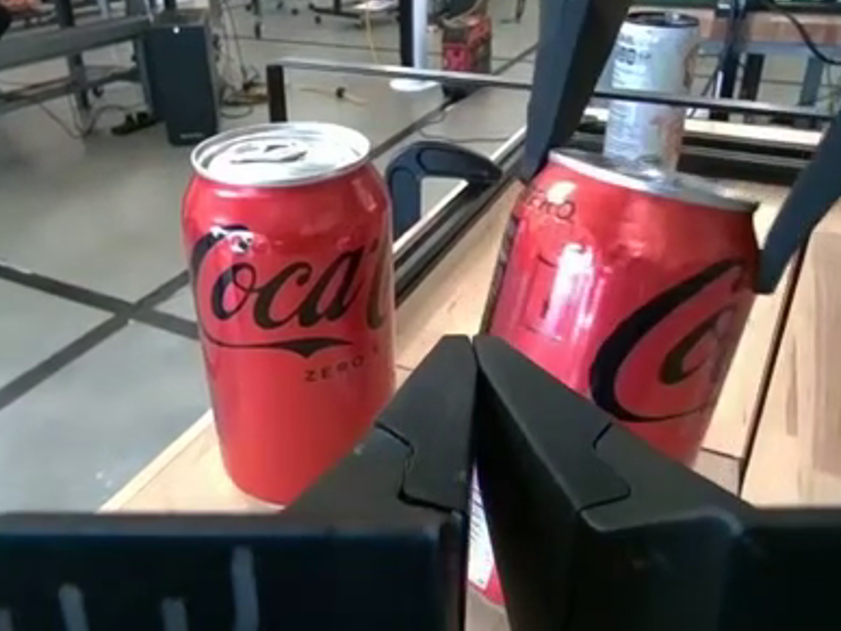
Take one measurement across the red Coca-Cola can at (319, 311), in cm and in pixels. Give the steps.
True size ≈ 6.1 cm
Edges: (198, 320), (392, 306)
Apparent size = sqrt((392 - 198)^2 + (320 - 306)^2) = 195 px
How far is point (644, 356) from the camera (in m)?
0.162
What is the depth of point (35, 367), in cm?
184.7
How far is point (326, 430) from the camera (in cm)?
22.6
